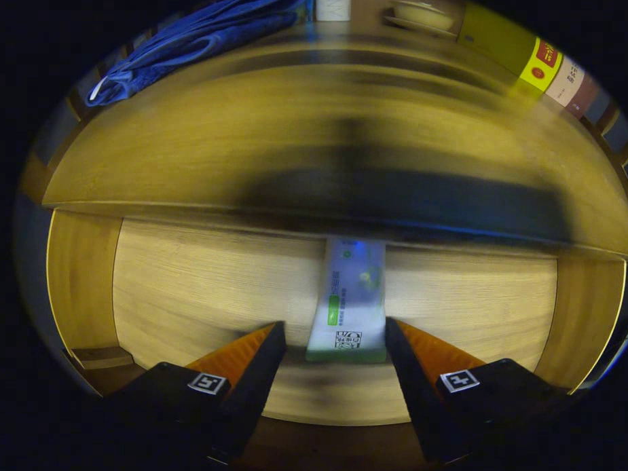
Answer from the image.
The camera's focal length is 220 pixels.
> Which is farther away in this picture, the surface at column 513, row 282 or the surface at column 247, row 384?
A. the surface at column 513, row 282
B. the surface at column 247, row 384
A
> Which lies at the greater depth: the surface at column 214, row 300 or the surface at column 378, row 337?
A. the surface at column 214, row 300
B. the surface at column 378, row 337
A
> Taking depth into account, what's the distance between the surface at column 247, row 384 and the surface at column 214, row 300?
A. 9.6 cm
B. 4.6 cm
A
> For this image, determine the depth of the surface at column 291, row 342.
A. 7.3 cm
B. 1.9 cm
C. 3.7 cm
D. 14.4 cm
D
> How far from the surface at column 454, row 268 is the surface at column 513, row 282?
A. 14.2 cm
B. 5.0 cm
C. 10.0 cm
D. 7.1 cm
D
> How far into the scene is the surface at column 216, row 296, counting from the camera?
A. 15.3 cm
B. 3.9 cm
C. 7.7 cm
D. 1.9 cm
A
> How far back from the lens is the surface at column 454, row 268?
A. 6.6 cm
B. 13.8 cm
B
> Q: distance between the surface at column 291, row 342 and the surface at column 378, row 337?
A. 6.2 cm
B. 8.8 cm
A
